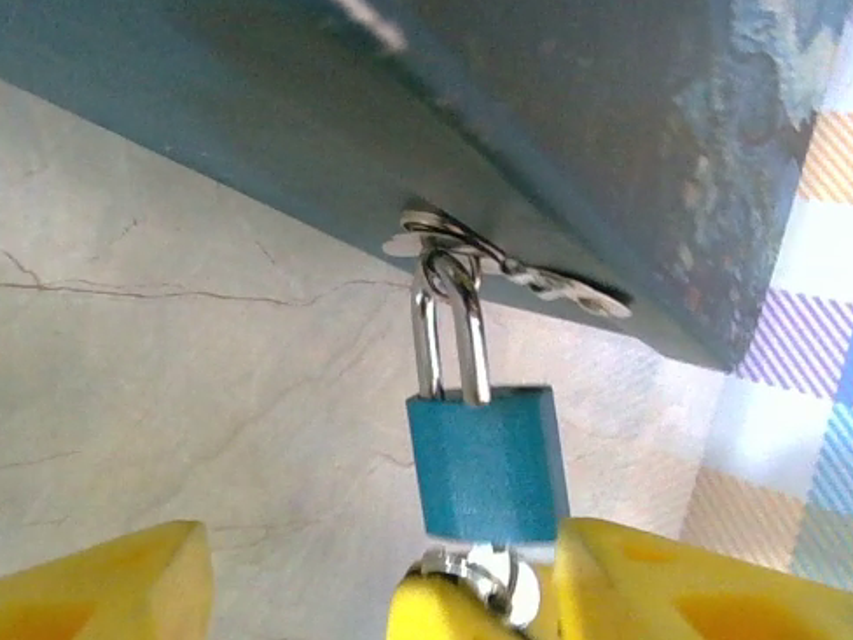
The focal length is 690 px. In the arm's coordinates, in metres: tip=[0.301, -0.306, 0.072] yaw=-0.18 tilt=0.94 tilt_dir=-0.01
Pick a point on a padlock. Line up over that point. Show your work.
Padlock: pixel (486, 460)
Where the gripper would land: (147, 441)
Gap right in the picture ≈ 0.027 m
Gap up in the picture ≈ 0.002 m
Picture right, in the arm's axes = (cos(yaw), sin(yaw)) = (cos(-0.18), sin(-0.18)) = (0.984, -0.179)
Picture up, in the arm's axes = (-sin(yaw), cos(yaw)) = (0.179, 0.984)
Move = gap right × picture right + gap up × picture up = 0.027 × (0.984, -0.179) + 0.002 × (0.179, 0.984) = (0.027, -0.003) m
Goal = tip + move = (0.301, -0.306) + (0.027, -0.003) = (0.328, -0.309) m
Distance to move = √(0.027² + (-0.003)²) = 0.027 m
Lined up to begin with (within 0.02 m)? 0.027 ≥ 0.02, so no
